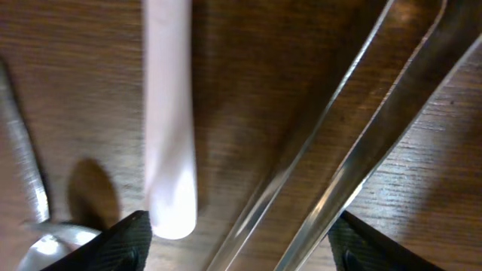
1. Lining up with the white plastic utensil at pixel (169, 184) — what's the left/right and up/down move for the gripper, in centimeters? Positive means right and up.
-2.8, 1.2
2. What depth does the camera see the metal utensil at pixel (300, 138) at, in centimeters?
8.5
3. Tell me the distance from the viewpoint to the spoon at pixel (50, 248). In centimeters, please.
12.4
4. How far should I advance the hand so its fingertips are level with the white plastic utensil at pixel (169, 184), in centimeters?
0.7
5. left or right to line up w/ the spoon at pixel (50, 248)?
left
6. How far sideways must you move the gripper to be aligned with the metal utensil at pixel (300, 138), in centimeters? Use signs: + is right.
2.1
